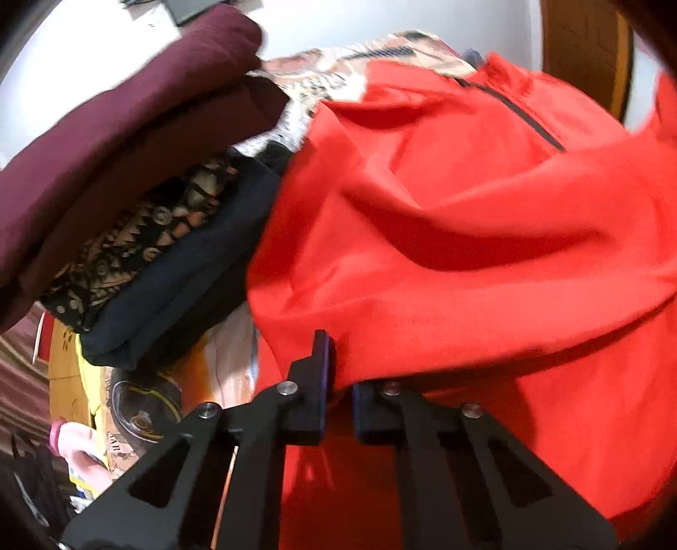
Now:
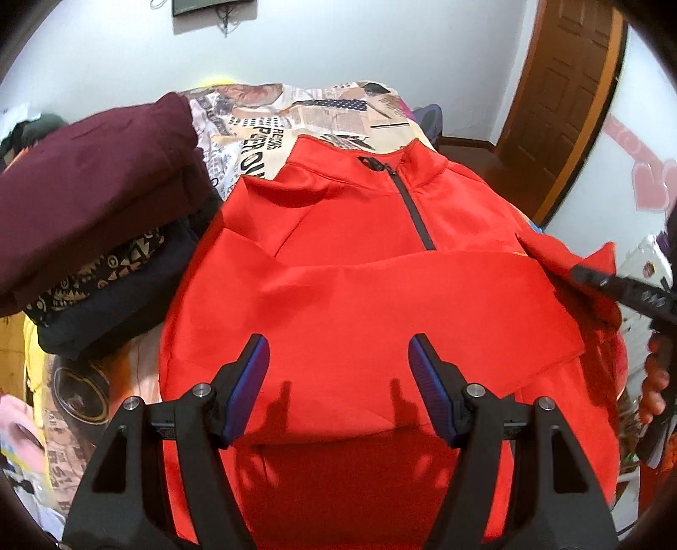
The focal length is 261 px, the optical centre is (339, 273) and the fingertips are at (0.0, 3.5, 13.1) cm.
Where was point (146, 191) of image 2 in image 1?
[200, 93]
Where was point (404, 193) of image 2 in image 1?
[507, 102]
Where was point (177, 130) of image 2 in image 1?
[236, 26]
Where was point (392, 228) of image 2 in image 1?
[513, 132]
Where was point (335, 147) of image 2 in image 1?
[415, 66]
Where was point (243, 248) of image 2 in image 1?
[350, 168]
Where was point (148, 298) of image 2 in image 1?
[224, 264]
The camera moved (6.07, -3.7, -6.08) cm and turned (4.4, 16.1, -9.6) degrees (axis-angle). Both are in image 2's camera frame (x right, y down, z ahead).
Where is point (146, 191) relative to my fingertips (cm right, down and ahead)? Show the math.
In image 1: (200, 93)
Lens distortion: too large to triangulate
Depth by eye ≈ 14.0 cm
Right of the camera ≈ -13.7 cm
Down from the camera ≈ -5.8 cm
From the fingertips = (right, down, depth) − fingertips = (-13.7, -5.8, 14.0) − (0.0, 3.5, 13.1) = (-13.7, -9.3, 0.9) cm
If I closed now, would that point be between the fingertips? no
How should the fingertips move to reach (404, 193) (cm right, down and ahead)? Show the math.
In image 1: (507, 102)
Lens distortion: too large to triangulate
Depth by eye ≈ 29.8 cm
Right of the camera ≈ 7.9 cm
Down from the camera ≈ -9.6 cm
From the fingertips = (right, down, depth) − fingertips = (7.9, -9.6, 29.8) − (0.0, 3.5, 13.1) = (7.9, -13.1, 16.7) cm
If I closed now, would that point be between the fingertips? no
